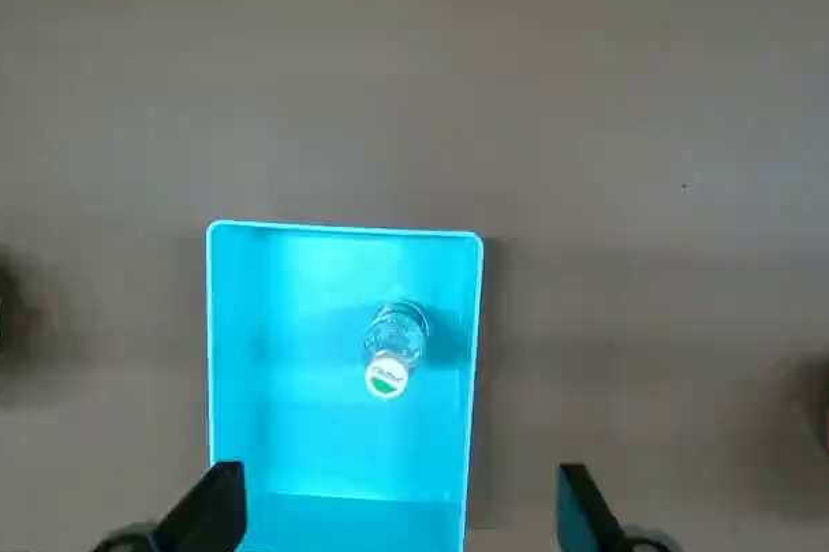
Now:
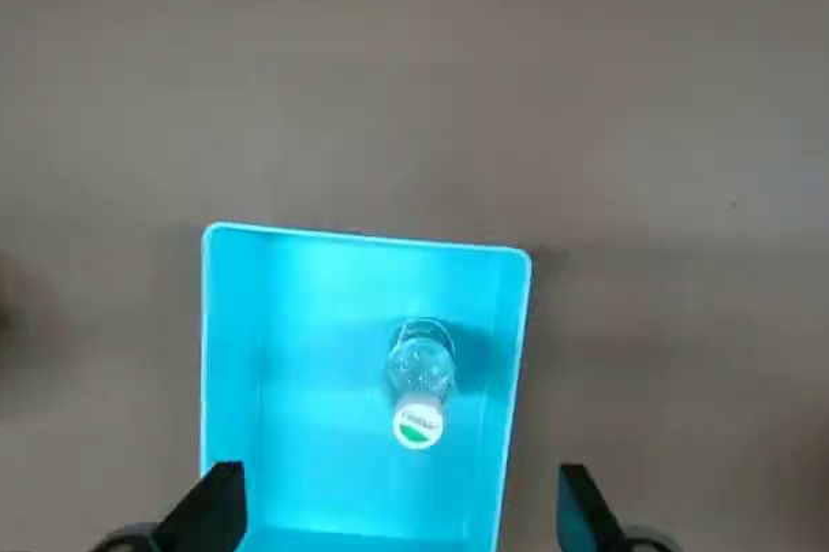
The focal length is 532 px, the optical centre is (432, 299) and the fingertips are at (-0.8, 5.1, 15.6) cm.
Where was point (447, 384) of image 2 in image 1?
[419, 356]
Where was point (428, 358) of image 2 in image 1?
[401, 331]
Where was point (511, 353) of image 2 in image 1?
[471, 325]
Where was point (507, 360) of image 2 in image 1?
[468, 332]
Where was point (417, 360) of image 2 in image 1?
[390, 332]
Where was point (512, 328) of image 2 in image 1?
[472, 304]
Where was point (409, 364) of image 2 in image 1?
[383, 335]
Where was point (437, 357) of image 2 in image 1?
[410, 330]
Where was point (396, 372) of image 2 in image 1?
[372, 340]
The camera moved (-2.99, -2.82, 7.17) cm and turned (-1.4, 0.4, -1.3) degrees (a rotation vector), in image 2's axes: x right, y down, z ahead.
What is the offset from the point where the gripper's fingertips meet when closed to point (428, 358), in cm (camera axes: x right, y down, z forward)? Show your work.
Same point in image 1: (401, 331)
Lens distortion: small
With the camera's turn undone = (401, 331) rotated by (1.4, -0.4, 1.3) degrees = (397, 317)
Parallax in y = 317 - 358 = -41 px
Pixels from centre = 317 - 299 = 18 px
Depth = (focal length * move down - pixels from centre * move ahead) / parallax = (532 * (-2.82) - 18 * 7.17) / (-41) = (-1500.24 - 129.06) / (-41) = -1629.3 / (-41) = 39.7 cm
Right of the camera = (x - centre x) * depth / focal length = (428 - 432) * 39.7 / 532 = -0.3 cm
Down from the camera = (y - centre y) * depth / focal length = (358 - 299) * 39.7 / 532 = 4.4 cm
Offset = (right, down, depth) - fingertips = (-0.3, 4.4, 39.7) - (-0.8, 5.1, 15.6) = (0.5, -0.7, 24.1) cm
Would the fingertips close on that exact spot? no
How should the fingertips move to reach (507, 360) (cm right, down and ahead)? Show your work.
Same point in image 1: (468, 332)
Lens distortion: small
With the camera's turn undone = (468, 332) rotated by (1.4, -0.4, 1.3) degrees = (464, 320)
Parallax in x = 464 - 507 = -43 px
Pixels from centre = 464 - 432 = 32 px
Depth = (focal length * move right - pixels from centre * move ahead) / parallax = (532 * (-2.99) - 32 * 7.17) / (-43) = (-1590.68 - 229.44) / (-43) = -1820.12 / (-43) = 42.3 cm
Right of the camera = (x - centre x) * depth / focal length = (507 - 432) * 42.3 / 532 = 6.0 cm
Down from the camera = (y - centre y) * depth / focal length = (360 - 299) * 42.3 / 532 = 4.9 cm
Offset = (right, down, depth) - fingertips = (6.0, 4.9, 42.3) - (-0.8, 5.1, 15.6) = (6.8, -0.2, 26.7) cm
Would the fingertips close on that exact spot? no
